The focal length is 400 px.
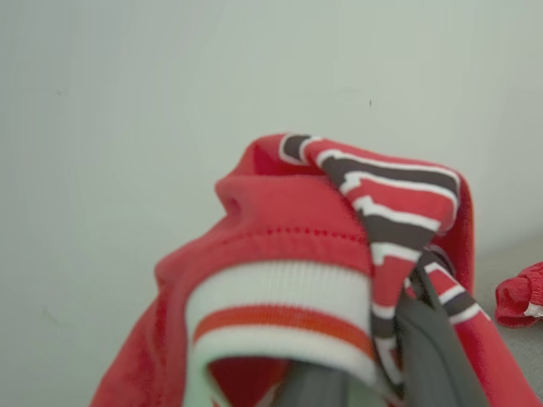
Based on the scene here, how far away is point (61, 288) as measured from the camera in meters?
0.49

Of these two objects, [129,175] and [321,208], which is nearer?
[321,208]

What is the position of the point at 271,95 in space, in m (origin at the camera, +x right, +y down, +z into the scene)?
(0.002, -0.132, 0.507)

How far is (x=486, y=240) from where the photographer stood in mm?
821

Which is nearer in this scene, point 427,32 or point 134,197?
point 134,197

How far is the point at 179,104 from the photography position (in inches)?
18.46

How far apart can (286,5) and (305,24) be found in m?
0.03

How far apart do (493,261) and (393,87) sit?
0.35 m

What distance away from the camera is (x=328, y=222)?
81 millimetres

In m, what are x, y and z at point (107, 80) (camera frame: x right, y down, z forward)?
(-0.155, -0.119, 0.434)

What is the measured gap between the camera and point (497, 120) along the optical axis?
697 millimetres

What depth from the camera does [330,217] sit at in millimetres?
82

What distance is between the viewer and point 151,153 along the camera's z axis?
18.78 inches

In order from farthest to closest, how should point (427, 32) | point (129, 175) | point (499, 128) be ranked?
point (499, 128) → point (427, 32) → point (129, 175)

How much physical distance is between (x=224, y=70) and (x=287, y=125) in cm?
10.2

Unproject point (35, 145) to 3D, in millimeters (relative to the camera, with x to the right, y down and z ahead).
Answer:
(-217, -54, 431)

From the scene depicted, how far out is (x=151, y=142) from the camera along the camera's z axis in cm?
47.3

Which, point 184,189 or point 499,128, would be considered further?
point 499,128

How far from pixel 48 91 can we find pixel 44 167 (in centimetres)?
7.3

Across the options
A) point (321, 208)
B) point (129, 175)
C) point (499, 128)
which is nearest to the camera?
point (321, 208)

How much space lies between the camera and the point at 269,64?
492 mm

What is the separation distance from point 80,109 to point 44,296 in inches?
8.13

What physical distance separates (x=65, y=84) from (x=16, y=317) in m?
0.25
